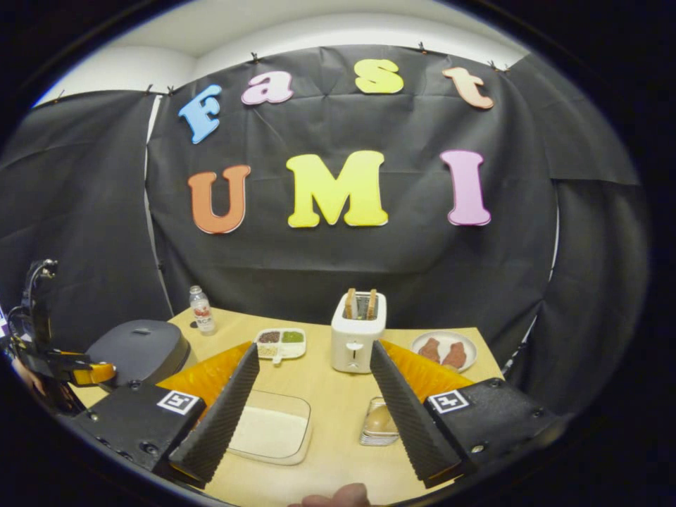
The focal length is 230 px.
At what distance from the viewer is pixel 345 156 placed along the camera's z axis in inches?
29.68

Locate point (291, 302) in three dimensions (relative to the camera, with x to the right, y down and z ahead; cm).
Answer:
(-18.2, 22.0, 86.0)

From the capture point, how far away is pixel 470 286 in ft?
2.42

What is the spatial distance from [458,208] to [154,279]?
1390mm

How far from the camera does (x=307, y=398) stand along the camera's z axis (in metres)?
0.41

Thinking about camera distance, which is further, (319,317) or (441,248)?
(319,317)

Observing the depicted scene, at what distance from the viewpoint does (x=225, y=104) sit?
0.73 metres

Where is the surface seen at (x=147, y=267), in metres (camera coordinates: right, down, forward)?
(-0.928, 0.072, 0.818)

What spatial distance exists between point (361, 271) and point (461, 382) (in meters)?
0.72

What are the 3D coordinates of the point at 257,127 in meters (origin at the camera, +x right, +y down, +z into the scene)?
(-0.316, -0.603, 0.761)

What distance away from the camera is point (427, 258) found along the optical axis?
2.462ft

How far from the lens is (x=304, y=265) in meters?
0.83

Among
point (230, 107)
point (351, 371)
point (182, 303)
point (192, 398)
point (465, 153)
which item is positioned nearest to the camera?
point (192, 398)

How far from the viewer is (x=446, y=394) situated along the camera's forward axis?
6.7 cm

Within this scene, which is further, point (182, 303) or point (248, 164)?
point (182, 303)

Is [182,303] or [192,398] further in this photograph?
[182,303]

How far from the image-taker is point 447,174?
69.1 centimetres

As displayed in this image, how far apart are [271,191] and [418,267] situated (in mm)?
626

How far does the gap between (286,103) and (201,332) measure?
1.07m

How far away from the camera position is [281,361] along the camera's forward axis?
54.8cm

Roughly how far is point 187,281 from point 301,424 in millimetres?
934

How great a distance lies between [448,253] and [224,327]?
85.7 centimetres

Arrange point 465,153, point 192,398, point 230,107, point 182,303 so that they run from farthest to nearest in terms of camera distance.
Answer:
1. point 182,303
2. point 230,107
3. point 465,153
4. point 192,398
